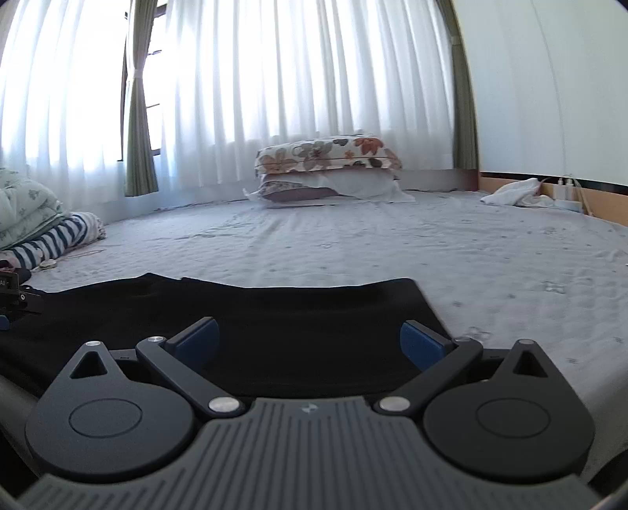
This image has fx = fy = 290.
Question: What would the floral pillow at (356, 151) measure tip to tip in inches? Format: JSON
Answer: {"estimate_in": 25.3}

